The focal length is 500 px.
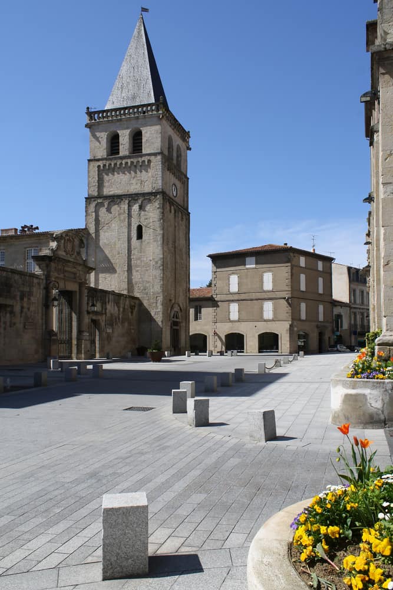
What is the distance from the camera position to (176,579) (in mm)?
3189

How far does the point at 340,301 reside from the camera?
57062mm

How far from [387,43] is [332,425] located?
7.67 metres

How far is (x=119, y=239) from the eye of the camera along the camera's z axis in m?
40.1

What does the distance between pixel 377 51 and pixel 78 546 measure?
34.7 feet

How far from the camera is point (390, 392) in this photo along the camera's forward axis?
7.44 metres

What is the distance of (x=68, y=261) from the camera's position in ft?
91.9

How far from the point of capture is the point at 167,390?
45.9 ft

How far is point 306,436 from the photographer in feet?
24.2

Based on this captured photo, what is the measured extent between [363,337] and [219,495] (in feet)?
189

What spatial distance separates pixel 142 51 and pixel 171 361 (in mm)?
28254

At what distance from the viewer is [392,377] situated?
7711 millimetres

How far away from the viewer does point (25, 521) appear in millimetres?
4195

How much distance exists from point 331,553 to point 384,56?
10.4 metres

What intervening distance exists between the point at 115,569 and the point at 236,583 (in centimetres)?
78

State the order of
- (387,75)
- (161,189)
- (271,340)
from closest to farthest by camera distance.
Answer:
1. (387,75)
2. (161,189)
3. (271,340)

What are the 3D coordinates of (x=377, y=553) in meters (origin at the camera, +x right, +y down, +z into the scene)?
(0.87, 1.23, 2.41)

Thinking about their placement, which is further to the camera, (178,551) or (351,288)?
(351,288)

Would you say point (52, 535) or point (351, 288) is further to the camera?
point (351, 288)

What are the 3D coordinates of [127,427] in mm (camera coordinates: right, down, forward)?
(-1155, 2215, 8445)

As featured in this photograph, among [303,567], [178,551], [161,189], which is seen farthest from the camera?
[161,189]

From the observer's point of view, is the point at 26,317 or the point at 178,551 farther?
the point at 26,317

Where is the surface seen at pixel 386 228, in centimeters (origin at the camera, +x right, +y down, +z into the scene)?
(372, -131, 988)
